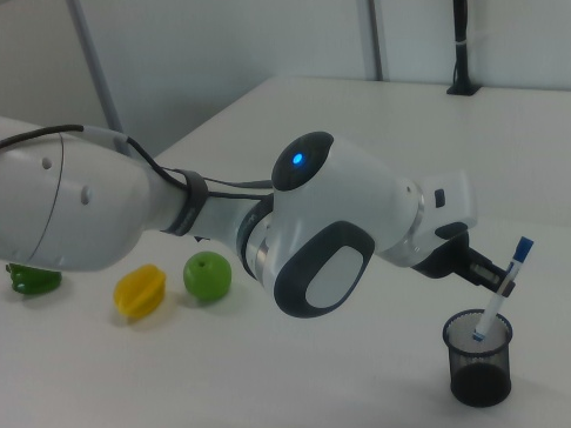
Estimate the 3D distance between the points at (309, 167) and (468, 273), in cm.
24.7
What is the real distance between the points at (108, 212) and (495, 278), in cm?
42.6
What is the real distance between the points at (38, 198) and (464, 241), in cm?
43.9
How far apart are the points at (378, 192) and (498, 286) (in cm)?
21.5
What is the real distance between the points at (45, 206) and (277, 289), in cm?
23.0
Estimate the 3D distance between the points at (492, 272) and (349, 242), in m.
0.210
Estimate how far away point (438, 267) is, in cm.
77.8
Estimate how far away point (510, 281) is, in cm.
88.2
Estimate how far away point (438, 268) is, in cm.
78.0
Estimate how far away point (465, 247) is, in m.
0.785
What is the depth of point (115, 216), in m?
0.553
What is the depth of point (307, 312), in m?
0.698
